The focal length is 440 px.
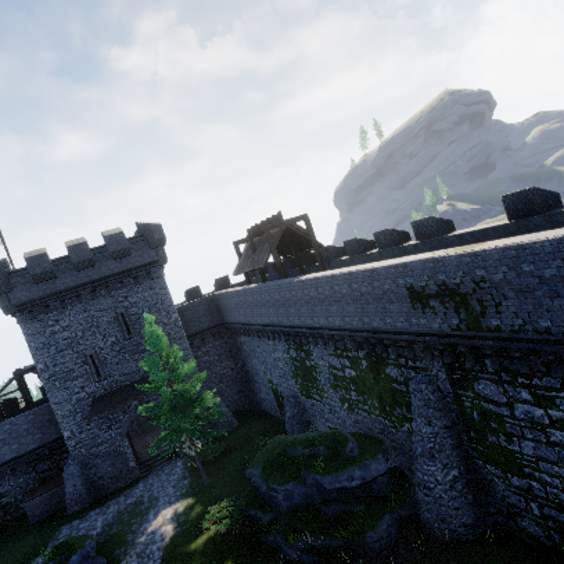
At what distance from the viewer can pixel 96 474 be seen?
31.4 metres

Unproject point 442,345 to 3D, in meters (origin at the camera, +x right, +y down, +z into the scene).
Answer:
(5.51, 2.18, 14.96)

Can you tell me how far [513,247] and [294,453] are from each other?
14.3m

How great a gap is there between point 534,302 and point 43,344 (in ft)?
99.0

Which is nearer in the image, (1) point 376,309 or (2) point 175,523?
(1) point 376,309

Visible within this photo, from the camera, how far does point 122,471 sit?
105 feet

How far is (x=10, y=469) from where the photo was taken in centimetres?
3240

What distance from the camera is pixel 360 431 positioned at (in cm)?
2332

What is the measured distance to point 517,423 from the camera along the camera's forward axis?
13583mm

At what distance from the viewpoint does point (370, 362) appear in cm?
2010

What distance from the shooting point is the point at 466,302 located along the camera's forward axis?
1310 cm

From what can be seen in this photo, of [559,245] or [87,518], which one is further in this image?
[87,518]

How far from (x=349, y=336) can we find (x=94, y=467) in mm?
22121

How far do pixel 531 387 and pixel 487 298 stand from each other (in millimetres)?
2981

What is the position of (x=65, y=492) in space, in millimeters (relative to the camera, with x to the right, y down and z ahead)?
(-14479, 14163, 30712)

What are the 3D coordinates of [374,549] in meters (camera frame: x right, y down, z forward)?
(3.49, 10.01, 16.63)

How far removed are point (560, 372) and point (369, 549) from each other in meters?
10.1

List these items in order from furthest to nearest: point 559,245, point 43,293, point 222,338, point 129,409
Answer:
point 222,338 → point 129,409 → point 43,293 → point 559,245

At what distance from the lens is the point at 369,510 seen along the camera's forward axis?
17.7 meters

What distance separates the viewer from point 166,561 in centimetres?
2075

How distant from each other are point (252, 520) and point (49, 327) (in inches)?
755

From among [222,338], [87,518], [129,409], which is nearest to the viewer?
[87,518]

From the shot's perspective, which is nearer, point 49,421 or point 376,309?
point 376,309
